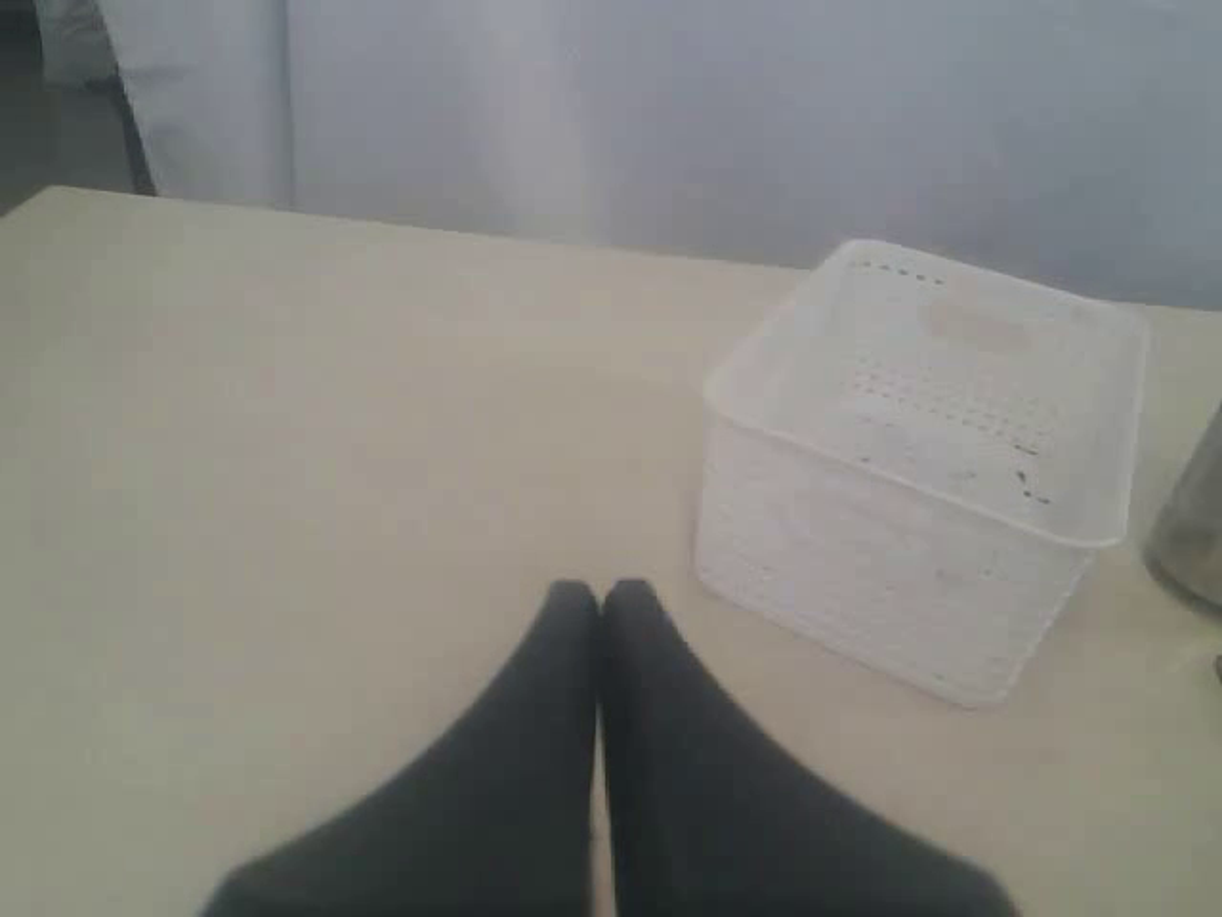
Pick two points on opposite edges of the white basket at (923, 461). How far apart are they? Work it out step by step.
Real size ~ 13.4 cm
Opposite edges: (708, 415), (1124, 527)
Size in pixels = sqrt((1124 - 708)**2 + (527 - 415)**2) = 431 px
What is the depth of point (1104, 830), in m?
0.314
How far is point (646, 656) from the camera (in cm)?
9.4
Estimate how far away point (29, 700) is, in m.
0.309
